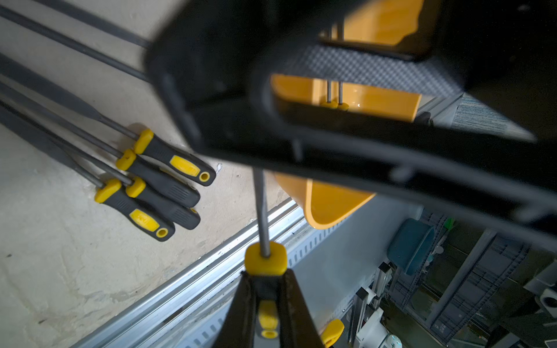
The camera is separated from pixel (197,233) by 18.7 cm.
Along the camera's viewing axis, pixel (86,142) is 11.7 cm out.
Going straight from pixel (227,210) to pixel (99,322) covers 13.5 cm.
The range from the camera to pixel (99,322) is 16.4 cm.
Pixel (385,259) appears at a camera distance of 63.5 cm.
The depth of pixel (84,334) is 16.1 cm.
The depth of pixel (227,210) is 19.7 cm.
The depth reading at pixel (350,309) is 62.5 cm.
